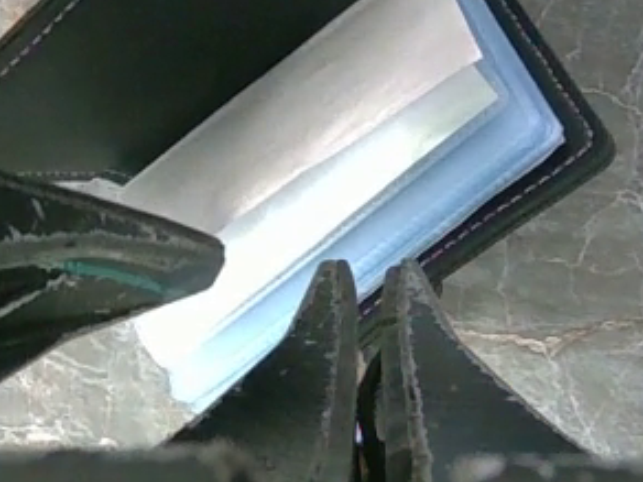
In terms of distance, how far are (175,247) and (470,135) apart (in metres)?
0.054

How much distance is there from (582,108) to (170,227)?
7.5 cm

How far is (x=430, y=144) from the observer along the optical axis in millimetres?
167

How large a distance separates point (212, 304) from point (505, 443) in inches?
4.45

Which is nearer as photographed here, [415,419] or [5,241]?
[415,419]

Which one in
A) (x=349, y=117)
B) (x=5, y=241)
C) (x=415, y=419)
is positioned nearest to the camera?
(x=415, y=419)

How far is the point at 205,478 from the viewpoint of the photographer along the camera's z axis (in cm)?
3.6

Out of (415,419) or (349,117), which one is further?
(349,117)

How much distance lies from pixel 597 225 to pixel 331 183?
65mm

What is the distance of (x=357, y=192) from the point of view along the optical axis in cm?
17.3

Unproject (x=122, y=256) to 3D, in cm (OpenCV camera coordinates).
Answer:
(-3.0, 0.2, 14.7)

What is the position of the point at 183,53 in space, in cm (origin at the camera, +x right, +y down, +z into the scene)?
(-2.6, -3.6, 18.3)

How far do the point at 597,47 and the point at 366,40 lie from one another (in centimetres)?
5.7

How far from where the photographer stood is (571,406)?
0.207 meters

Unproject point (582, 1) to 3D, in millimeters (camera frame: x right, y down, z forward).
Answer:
(58, -53, 203)

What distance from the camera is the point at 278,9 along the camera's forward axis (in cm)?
18.1

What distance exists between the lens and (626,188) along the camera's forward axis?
20.0 centimetres

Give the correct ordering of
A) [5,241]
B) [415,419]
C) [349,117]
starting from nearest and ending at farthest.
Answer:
[415,419]
[5,241]
[349,117]

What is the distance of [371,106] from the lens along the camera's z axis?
0.170 metres

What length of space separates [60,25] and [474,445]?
11.9cm

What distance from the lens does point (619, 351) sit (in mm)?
202

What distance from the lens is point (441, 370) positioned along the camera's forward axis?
0.326 feet
